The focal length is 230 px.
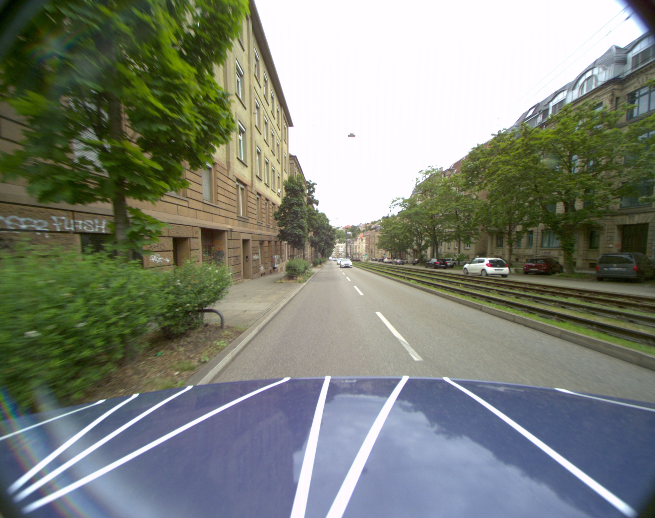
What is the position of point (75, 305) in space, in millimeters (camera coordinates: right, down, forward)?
(-1960, 342, 1779)

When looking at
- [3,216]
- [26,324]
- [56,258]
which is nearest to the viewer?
[26,324]

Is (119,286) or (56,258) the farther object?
(56,258)

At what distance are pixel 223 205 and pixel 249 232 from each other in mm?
3254

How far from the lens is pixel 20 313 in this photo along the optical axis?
1489mm

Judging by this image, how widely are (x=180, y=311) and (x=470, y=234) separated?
37.6 meters

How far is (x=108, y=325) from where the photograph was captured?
74.2 inches

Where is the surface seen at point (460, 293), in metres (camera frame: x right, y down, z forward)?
(5.03, 1.21, 8.81)

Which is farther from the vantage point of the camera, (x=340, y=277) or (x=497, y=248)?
(x=497, y=248)

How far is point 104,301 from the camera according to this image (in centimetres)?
198

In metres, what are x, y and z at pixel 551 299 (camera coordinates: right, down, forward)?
(7.53, 1.27, 7.76)

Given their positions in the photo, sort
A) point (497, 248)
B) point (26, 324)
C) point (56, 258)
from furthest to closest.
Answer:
point (497, 248), point (56, 258), point (26, 324)

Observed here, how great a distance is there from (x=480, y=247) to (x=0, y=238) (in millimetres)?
44608

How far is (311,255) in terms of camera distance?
5931 cm

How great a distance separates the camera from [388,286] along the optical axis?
37.3 ft

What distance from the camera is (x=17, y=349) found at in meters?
1.39

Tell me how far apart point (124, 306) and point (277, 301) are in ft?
20.6

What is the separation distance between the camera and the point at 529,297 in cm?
759

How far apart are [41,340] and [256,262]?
14.6m

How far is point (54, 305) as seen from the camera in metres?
1.73

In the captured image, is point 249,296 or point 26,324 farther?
point 249,296

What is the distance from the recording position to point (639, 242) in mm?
17806

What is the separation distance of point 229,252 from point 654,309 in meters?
14.6
